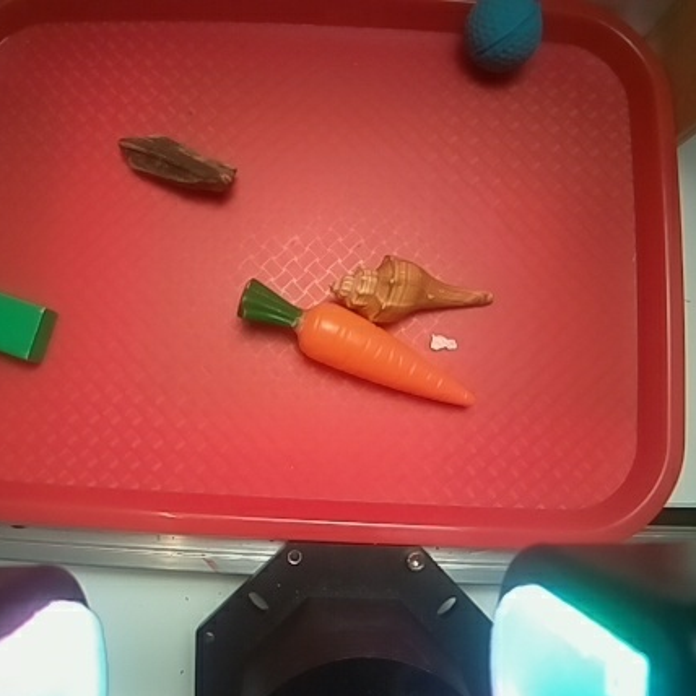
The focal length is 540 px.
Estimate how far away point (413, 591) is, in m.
0.25
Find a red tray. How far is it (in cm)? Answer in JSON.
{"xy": [275, 454], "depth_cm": 28.9}
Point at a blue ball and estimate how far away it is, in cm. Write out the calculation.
Pixel: (501, 31)
Edges: (464, 37), (542, 37)
Size in pixels = 542 - 464 = 78 px
Actual size ≈ 4.3 cm
Distance from the camera = focal length × actual size / size in pixels = 540 × 4.3 / 78 = 29.8 cm
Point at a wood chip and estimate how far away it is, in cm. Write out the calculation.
Pixel: (178, 163)
Edges: (119, 141), (230, 186)
Size in pixels = √((230 - 119)² + (186 - 141)²) = 120 px
Actual size ≈ 6.9 cm
Distance from the camera = focal length × actual size / size in pixels = 540 × 6.9 / 120 = 31.1 cm
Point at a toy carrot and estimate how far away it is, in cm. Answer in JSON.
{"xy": [366, 350], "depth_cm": 27.4}
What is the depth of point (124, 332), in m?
0.29
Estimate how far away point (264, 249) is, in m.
0.30
